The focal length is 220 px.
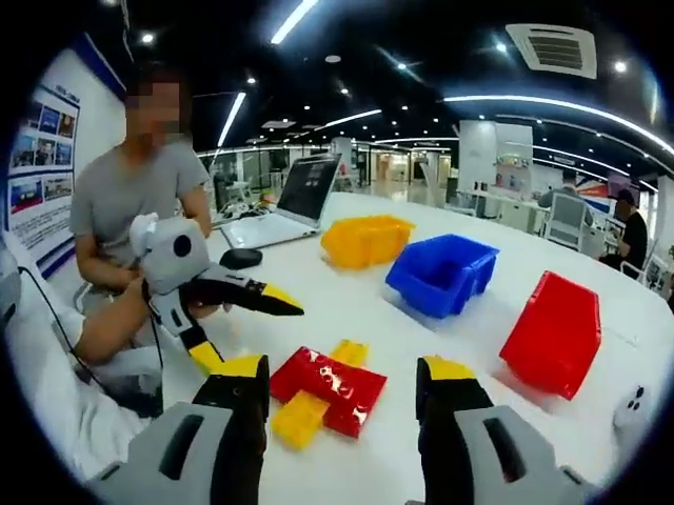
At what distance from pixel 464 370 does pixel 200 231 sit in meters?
0.25

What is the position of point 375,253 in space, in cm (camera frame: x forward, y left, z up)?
(42.7, -6.5, 0.2)

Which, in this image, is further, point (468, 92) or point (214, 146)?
point (214, 146)

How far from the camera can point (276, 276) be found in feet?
1.33

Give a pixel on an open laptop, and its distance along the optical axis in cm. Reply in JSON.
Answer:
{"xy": [300, 200], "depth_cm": 72.3}

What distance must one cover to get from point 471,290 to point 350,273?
0.729 feet

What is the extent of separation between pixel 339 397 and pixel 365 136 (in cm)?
569.9

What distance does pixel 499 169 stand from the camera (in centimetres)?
286.8

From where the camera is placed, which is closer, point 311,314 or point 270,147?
point 311,314

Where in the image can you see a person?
(136, 200)

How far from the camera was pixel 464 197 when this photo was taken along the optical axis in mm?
3666

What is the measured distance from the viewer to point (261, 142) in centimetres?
496.1

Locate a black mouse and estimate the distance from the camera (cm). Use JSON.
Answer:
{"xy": [241, 259], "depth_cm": 42.6}

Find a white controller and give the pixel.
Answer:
(632, 406)

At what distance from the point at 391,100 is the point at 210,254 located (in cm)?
461.6

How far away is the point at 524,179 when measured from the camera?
2.51 m

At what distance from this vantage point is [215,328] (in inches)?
10.11

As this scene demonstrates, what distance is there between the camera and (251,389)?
69 millimetres

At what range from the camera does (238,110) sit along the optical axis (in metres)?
3.69

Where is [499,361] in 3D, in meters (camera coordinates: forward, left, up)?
(0.190, -0.185, -0.126)
